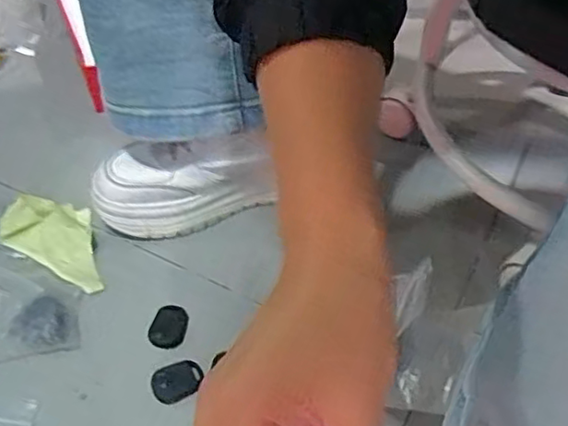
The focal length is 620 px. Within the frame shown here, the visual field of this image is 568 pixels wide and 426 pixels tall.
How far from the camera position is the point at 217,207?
57.4 centimetres

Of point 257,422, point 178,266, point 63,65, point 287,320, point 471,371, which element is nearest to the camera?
point 257,422

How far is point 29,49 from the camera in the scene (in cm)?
80.0

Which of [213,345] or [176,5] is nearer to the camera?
[176,5]

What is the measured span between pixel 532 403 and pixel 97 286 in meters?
0.388

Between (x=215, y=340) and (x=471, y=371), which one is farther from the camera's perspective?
(x=215, y=340)

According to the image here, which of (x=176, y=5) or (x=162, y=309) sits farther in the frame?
(x=162, y=309)

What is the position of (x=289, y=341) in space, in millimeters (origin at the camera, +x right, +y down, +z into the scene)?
(2, 45, 214)

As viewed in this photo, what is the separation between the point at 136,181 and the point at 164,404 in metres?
0.193

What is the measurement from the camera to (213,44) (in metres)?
0.472

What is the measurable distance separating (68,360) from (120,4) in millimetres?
278

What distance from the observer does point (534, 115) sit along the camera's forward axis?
672 millimetres

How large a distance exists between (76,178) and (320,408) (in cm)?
59.3

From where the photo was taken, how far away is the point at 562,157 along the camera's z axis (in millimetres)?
625

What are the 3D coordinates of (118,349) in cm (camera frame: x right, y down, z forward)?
(-13.4, 11.1, 49.5)

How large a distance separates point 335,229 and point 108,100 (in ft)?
1.079

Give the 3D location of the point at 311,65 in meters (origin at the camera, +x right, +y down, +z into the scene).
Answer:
(0.011, -0.062, 0.260)

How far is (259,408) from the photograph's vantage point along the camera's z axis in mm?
202

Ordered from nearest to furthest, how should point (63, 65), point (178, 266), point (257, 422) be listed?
point (257, 422) < point (178, 266) < point (63, 65)

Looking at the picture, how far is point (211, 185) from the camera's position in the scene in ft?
1.803

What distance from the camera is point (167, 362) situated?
487mm

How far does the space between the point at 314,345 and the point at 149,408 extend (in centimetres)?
28.9

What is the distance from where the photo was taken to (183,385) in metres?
0.474
